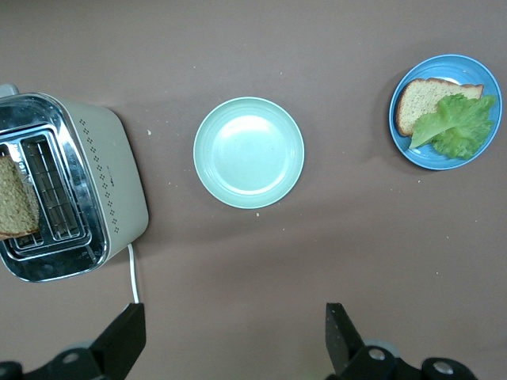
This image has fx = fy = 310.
Estimate the left/right move needed to align the gripper with the toaster at pixel (69, 148). Measure in cm.
23.1 cm to the left
Along the approach axis only, how far from the fingertips to the toaster at pixel (69, 148)? Measure in cm.
Around 23.7 cm
